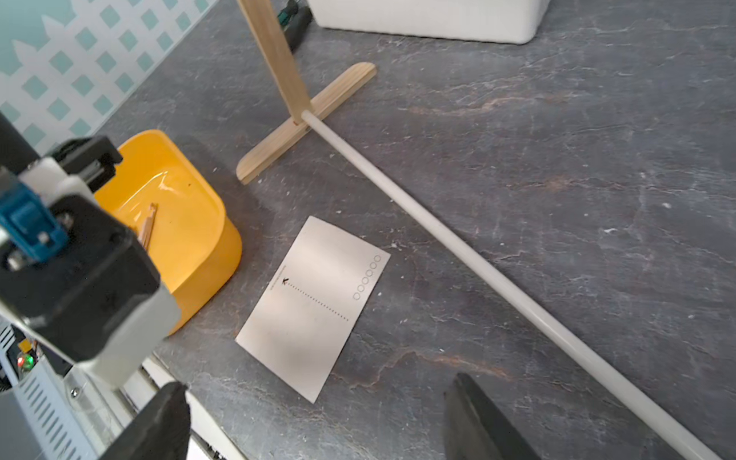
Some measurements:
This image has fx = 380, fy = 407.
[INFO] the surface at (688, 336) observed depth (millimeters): 310
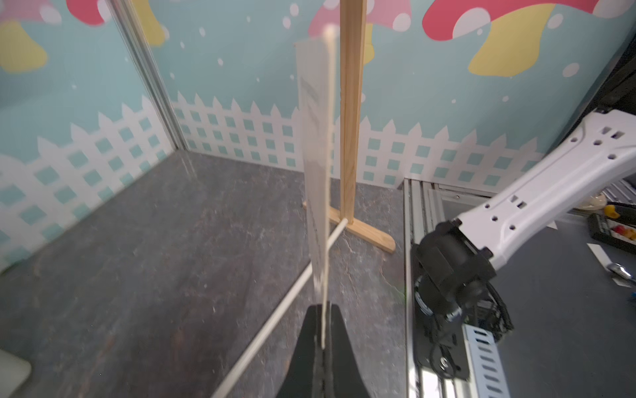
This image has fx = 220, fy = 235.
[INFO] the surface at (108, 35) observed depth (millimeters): 521
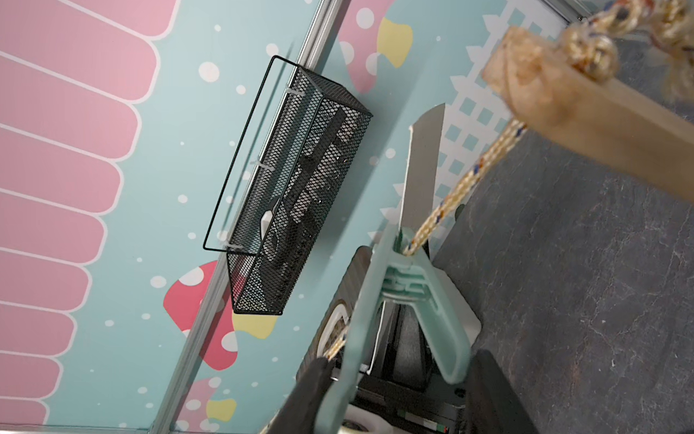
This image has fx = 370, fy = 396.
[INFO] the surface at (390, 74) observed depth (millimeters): 661
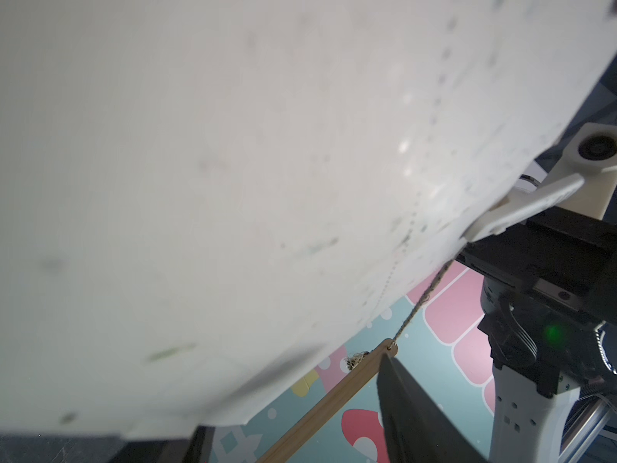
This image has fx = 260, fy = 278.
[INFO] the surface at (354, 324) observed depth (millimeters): 113
